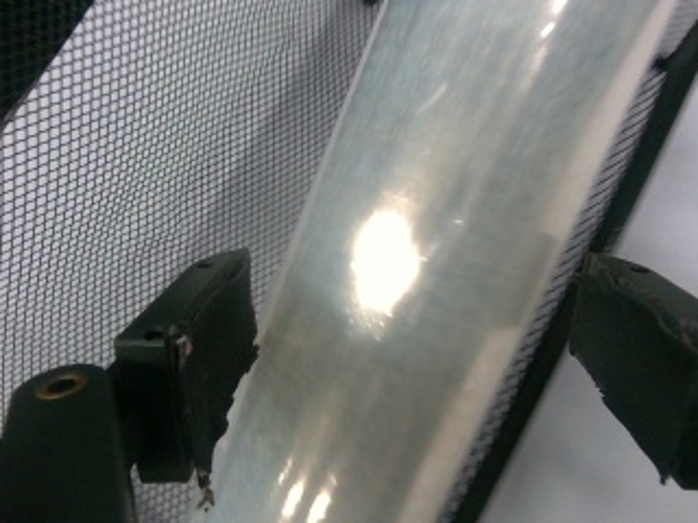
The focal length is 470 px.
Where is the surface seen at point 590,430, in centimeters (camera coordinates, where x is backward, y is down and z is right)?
(-16.5, 6.0, 8.6)

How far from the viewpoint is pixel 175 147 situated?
0.232 m

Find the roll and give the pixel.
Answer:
(417, 251)

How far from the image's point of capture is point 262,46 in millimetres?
228

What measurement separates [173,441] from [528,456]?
139 mm

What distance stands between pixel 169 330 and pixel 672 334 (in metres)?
0.075

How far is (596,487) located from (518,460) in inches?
1.06

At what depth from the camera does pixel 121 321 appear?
0.226 meters

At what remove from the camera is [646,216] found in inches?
7.01

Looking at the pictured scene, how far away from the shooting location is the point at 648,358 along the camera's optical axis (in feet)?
0.248

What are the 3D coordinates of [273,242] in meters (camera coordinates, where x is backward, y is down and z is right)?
(-0.217, -0.008, -0.034)

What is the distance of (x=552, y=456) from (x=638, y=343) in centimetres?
10.6

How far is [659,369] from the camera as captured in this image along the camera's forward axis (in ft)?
0.241

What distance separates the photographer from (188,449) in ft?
0.238

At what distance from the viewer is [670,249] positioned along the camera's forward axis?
17.3 cm

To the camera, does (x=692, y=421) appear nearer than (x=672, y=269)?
Yes

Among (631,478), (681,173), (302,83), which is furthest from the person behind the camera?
(302,83)

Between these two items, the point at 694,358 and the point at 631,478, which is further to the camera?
the point at 631,478
